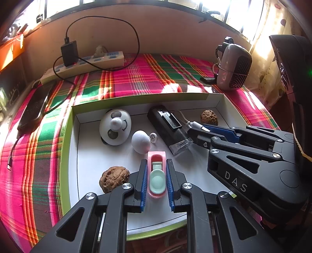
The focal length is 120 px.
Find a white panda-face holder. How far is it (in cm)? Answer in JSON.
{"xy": [115, 126], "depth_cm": 12.7}
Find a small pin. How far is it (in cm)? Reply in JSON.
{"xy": [141, 142], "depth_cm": 12.1}
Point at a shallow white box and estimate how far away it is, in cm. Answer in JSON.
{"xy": [74, 156], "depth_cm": 11.3}
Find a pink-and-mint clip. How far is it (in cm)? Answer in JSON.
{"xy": [156, 173], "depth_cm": 10.2}
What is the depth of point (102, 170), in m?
0.117
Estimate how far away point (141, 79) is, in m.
0.239
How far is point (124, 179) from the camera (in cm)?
9.6
